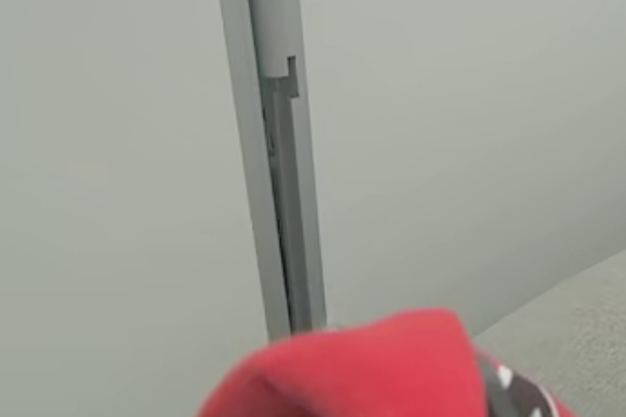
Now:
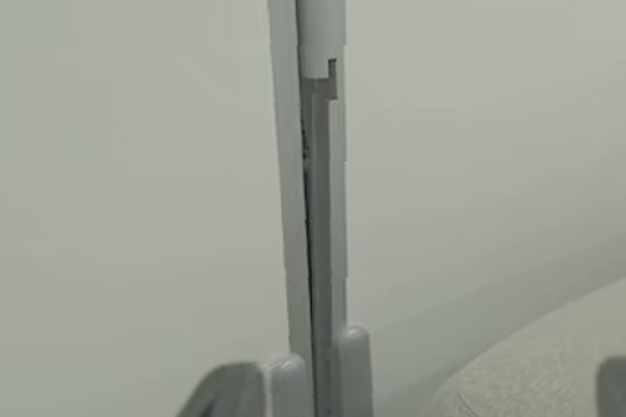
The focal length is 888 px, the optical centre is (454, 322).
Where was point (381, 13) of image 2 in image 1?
[338, 5]
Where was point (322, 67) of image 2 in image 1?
[281, 66]
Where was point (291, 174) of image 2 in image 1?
[257, 177]
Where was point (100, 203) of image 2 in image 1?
[62, 222]
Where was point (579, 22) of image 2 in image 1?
out of view
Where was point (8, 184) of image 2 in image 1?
out of view
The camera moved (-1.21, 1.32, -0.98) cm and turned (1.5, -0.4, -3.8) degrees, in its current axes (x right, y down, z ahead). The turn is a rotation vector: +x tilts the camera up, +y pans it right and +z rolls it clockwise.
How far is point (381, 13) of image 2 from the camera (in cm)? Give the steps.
Same point in image 1: (338, 5)
Lens distortion: small
Without the rotation = (338, 5) rotated by (-1.5, 0.4, 3.8) degrees = (366, 25)
Shift in x = 366 - 381 = -15 px
Pixels from centre = 366 - 454 = -88 px
Depth = (focal length * move right - pixels from centre * move ahead) / shift = (888 * (-1.21) - (-88) * (-0.98)) / (-15) = (-1074.48 - 86.24) / (-15) = -1160.72 / (-15) = 77.4 cm
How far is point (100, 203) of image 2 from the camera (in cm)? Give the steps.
Same point in image 1: (62, 222)
Lens distortion: small
Without the rotation = (62, 222) rotated by (-1.5, 0.4, 3.8) degrees = (77, 220)
Shift in x = 77 - 100 = -23 px
Pixels from centre = 77 - 454 = -377 px
Depth = (focal length * move right - pixels from centre * move ahead) / shift = (888 * (-1.21) - (-377) * (-0.98)) / (-23) = (-1074.48 - 369.46) / (-23) = -1443.94 / (-23) = 62.8 cm
